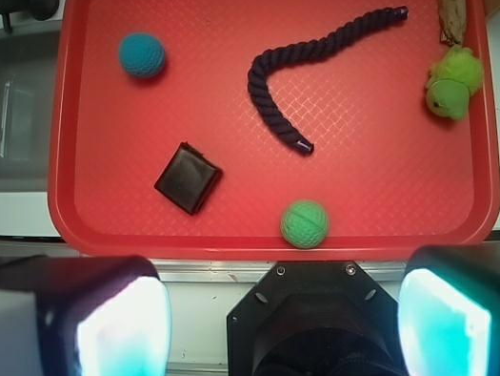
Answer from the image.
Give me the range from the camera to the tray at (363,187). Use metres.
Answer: 0.282 metres
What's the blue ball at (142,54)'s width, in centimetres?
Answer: 3.9 centimetres
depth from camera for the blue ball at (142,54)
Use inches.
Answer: 10.6 inches
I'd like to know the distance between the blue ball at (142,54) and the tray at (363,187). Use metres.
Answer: 0.228 metres
